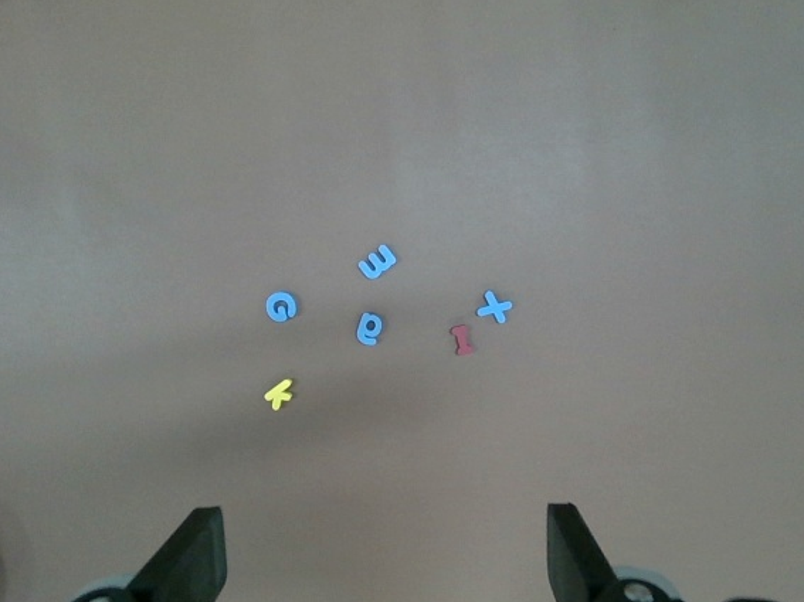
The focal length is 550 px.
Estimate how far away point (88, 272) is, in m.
0.591
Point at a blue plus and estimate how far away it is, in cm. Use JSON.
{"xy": [497, 308], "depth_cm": 58.9}
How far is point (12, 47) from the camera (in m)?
0.562
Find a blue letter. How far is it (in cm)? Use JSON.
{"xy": [377, 265], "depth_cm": 58.5}
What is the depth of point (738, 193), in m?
0.580
